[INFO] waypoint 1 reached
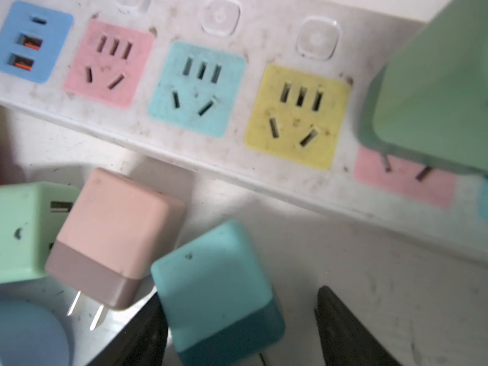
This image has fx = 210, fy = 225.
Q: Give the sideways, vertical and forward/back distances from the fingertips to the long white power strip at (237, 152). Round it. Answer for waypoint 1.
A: About 0 centimetres to the left, 6 centimetres up and 1 centimetre forward.
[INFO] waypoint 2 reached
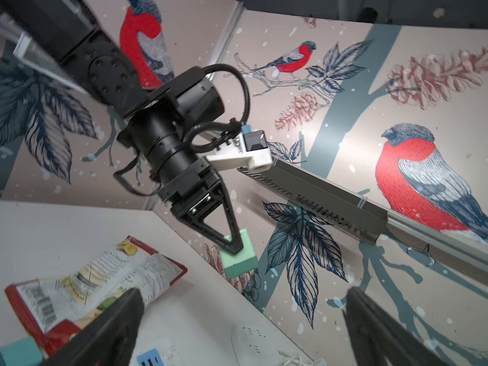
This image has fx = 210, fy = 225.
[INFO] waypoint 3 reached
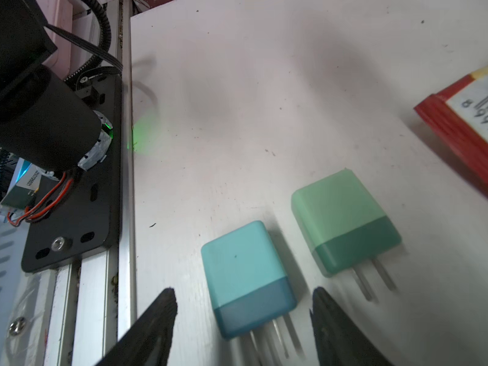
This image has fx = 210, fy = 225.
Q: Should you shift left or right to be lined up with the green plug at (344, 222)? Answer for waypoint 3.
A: Right.
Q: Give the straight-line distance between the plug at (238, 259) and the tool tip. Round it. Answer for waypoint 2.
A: Around 14 centimetres, I'd say.
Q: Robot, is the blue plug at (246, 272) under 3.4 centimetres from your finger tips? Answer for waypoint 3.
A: yes
